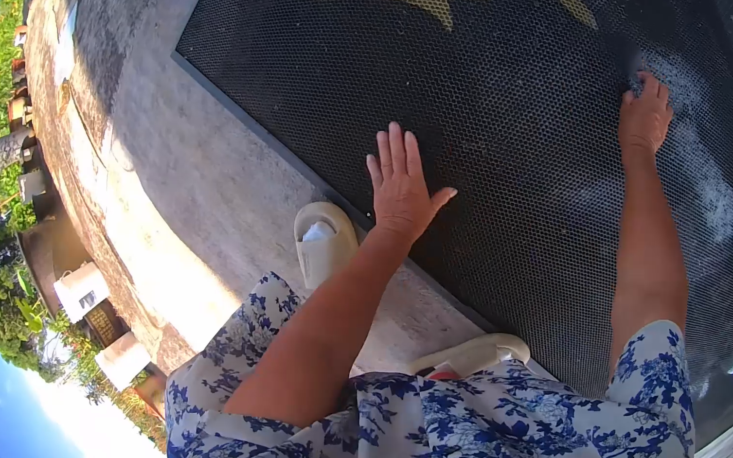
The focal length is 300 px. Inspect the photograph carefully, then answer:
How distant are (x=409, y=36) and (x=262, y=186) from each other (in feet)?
1.344

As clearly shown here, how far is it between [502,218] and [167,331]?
160.2 centimetres

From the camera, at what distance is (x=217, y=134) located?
1.940ft

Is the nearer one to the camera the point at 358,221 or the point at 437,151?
the point at 437,151

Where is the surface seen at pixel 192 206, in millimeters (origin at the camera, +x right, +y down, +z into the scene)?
(-470, -58, 709)

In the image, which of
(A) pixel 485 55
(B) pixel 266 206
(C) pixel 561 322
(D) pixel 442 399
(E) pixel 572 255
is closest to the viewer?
(D) pixel 442 399

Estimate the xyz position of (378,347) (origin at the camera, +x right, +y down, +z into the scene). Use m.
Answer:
(0.025, 0.289, 0.692)

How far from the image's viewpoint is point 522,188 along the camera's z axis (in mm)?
427

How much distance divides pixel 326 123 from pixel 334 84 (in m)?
0.071

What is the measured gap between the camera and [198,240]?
75.1 cm

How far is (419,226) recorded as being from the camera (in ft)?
1.345

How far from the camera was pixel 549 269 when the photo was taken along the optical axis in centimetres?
45.9

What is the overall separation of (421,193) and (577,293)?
36.4 cm

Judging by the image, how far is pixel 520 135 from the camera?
39.6cm

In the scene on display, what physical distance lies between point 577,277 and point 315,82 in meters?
0.585

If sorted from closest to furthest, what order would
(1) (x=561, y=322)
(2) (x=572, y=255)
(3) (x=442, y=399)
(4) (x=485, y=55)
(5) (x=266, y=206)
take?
(3) (x=442, y=399), (4) (x=485, y=55), (2) (x=572, y=255), (1) (x=561, y=322), (5) (x=266, y=206)

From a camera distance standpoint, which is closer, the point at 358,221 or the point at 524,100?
the point at 524,100

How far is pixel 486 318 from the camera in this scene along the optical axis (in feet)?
1.801

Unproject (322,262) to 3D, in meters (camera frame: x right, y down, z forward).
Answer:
(-0.082, 0.061, 0.549)

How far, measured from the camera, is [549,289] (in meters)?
0.473

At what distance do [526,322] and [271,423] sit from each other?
515 mm

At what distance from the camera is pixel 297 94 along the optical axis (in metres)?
0.487

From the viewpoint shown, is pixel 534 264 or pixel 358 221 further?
pixel 358 221
